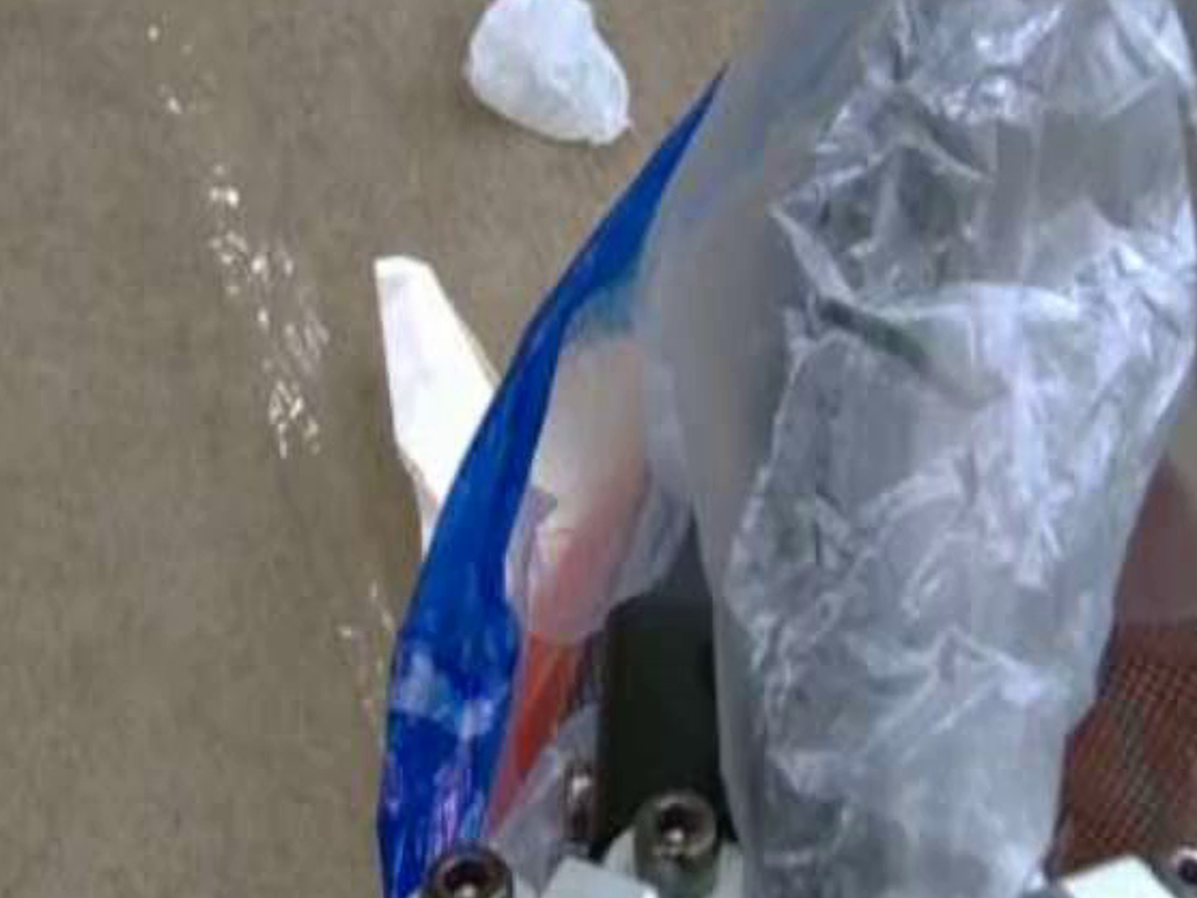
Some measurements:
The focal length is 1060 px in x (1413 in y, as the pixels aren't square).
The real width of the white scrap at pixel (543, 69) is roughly 9.8 centimeters.
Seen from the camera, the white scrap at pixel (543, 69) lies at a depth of 60.3 centimeters.
